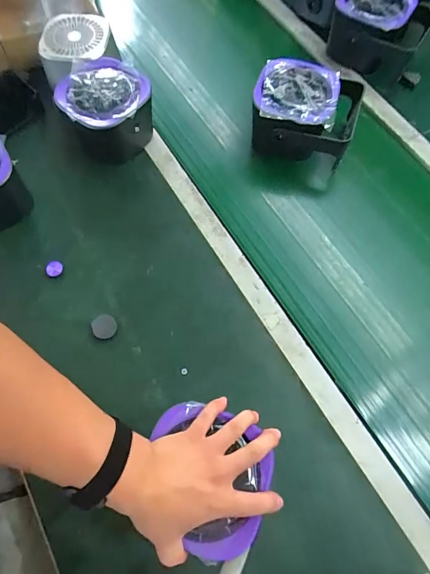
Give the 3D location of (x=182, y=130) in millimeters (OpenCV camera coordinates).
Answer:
(-67, -324, 750)

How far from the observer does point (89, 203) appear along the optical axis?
63.4 centimetres

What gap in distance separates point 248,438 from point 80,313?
329 millimetres

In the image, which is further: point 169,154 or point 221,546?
point 169,154

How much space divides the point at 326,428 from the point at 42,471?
373 mm

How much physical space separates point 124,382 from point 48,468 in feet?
0.825

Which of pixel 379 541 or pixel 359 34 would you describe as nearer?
pixel 379 541

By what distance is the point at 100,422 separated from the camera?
299mm

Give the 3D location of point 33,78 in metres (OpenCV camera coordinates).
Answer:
(-0.339, -0.389, 0.676)

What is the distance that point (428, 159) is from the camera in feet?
2.341

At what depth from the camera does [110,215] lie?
0.627m

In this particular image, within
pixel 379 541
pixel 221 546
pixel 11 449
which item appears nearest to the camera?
pixel 11 449

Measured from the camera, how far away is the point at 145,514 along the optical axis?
0.323 metres

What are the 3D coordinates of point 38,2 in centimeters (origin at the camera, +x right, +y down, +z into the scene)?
(-34.3, -55.1, 70.5)

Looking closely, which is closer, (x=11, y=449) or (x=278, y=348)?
(x=11, y=449)

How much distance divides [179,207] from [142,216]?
6.6 cm

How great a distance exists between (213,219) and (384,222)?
1.007 ft

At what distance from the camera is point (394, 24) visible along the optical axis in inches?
28.40

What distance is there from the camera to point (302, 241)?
2.031 ft

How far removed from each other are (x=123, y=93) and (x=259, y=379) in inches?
19.70

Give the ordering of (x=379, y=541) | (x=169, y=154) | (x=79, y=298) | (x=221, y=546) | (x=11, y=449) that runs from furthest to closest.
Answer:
(x=169, y=154)
(x=79, y=298)
(x=379, y=541)
(x=221, y=546)
(x=11, y=449)

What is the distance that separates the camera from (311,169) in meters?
0.679

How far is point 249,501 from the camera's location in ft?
1.202
